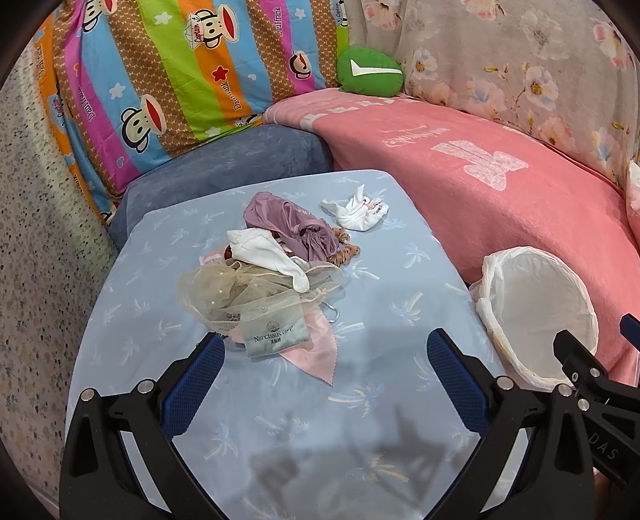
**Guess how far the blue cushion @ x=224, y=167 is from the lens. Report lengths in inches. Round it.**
27

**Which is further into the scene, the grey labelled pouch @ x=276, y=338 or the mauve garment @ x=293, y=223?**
mauve garment

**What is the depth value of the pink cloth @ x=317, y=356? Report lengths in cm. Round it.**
26

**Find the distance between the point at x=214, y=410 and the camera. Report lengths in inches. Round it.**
9

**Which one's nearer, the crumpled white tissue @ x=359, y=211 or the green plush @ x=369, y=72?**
crumpled white tissue

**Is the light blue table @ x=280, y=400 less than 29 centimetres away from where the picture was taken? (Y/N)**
Y

